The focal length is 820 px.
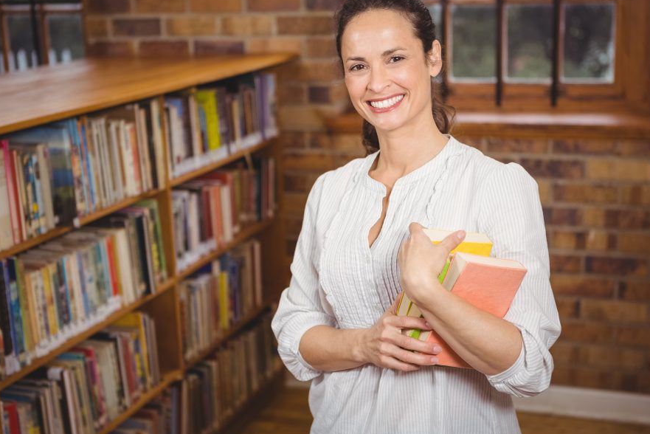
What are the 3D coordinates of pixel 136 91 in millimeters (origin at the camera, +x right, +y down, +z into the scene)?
(-546, -361, 2373)

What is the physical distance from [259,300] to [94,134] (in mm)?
1267

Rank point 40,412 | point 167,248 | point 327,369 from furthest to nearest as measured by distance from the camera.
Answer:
point 167,248 → point 40,412 → point 327,369

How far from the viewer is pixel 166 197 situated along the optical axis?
8.64ft

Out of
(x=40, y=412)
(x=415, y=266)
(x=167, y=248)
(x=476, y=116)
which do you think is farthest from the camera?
(x=476, y=116)

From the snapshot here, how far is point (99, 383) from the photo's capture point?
7.86 feet

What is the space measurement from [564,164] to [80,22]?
7.00 ft

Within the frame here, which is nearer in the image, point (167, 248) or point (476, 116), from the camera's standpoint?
point (167, 248)

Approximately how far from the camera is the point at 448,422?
1.50 metres

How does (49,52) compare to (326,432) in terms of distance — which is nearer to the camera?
(326,432)

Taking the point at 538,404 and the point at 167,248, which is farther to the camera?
the point at 538,404

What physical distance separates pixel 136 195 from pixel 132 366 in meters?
0.54

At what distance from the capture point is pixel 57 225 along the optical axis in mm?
2183

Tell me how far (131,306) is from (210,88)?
97cm

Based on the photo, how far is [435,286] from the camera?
4.11 ft

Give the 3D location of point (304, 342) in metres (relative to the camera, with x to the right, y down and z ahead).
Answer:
(-0.04, 0.24, 1.59)

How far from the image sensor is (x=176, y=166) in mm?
2720

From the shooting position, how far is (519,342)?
133 cm

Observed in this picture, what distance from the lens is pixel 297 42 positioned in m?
3.31

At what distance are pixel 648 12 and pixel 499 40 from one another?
0.55m

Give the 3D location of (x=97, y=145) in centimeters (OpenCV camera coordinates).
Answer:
(-64, -20, 232)

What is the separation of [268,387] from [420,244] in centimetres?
235

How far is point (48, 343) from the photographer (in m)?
2.17
